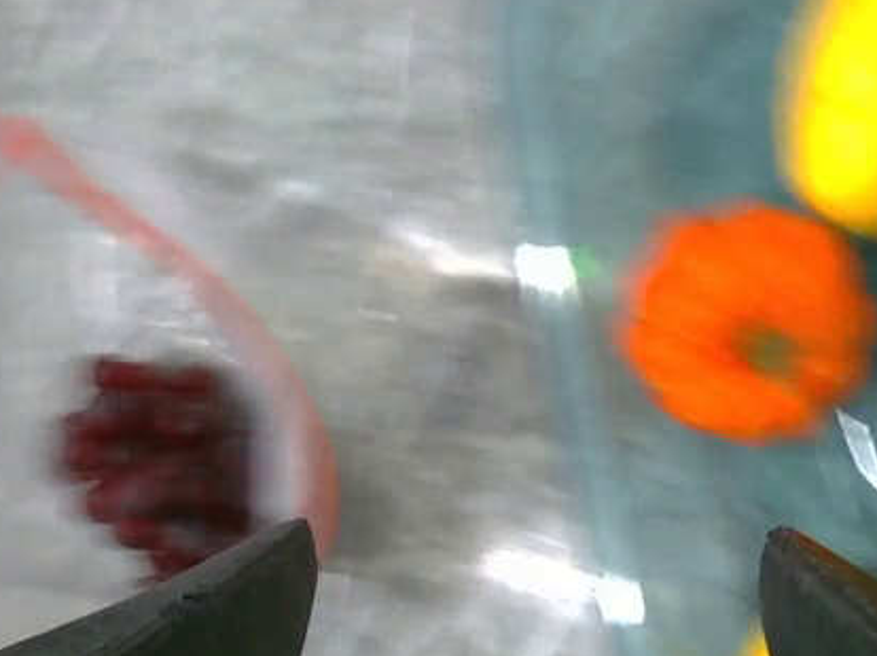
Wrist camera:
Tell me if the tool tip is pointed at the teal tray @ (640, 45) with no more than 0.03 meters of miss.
Nope
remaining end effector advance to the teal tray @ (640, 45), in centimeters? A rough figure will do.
About 25 centimeters, forward only.
